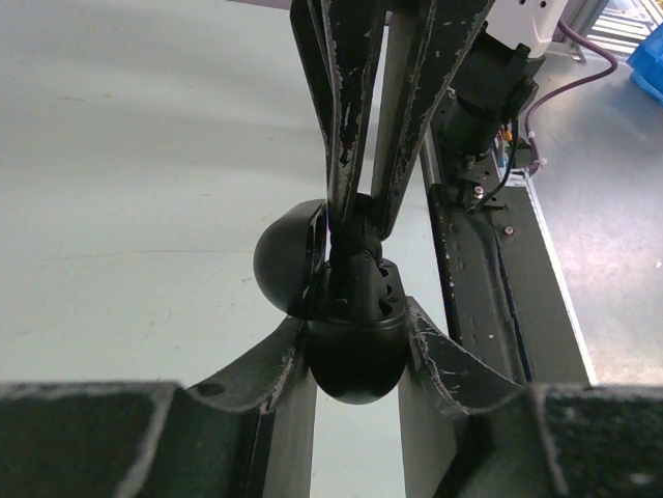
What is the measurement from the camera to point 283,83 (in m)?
0.563

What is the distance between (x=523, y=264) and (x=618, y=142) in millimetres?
300

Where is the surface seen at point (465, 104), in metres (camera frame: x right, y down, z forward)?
(0.146, -0.157, 0.472)

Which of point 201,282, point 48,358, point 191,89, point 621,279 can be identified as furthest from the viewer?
point 191,89

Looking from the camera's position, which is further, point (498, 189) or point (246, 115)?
point (246, 115)

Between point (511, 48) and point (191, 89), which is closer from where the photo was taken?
point (511, 48)

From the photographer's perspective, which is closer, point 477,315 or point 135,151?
point 477,315

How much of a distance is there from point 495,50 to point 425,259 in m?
0.209

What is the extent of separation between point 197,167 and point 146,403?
0.461 meters

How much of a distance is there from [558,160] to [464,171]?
0.510 feet

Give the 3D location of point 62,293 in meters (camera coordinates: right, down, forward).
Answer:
(-0.216, 0.036, 0.376)

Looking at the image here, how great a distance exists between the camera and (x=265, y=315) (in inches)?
15.25

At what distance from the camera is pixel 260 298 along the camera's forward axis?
1.299ft

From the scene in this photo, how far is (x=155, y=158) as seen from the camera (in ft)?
1.535

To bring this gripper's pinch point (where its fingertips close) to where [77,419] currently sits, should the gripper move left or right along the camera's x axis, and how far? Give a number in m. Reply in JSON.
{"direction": "left", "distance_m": 0.029}

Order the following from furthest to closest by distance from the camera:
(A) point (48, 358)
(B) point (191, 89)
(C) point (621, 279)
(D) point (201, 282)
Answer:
(B) point (191, 89)
(C) point (621, 279)
(D) point (201, 282)
(A) point (48, 358)

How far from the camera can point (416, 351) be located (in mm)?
94

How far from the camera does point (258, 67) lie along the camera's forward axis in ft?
1.880

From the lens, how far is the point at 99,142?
46.9 cm

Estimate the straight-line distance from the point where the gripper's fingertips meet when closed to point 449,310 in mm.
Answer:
286

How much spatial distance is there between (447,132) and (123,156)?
1.140 ft

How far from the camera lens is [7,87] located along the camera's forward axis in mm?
494

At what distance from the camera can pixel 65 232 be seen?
1.336 ft

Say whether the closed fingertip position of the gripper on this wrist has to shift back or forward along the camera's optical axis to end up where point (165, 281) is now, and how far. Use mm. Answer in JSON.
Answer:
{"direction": "forward", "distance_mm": 244}

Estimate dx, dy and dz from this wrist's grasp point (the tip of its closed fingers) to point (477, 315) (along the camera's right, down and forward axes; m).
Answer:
(0.127, 0.044, 0.261)

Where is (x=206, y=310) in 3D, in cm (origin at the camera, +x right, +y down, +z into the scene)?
(-10.4, 5.2, 38.3)

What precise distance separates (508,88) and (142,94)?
15.54 inches
